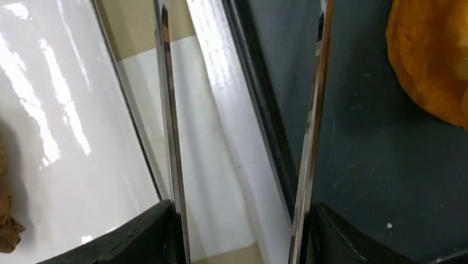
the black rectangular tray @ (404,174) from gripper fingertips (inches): 6.2
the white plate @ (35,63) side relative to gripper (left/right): left
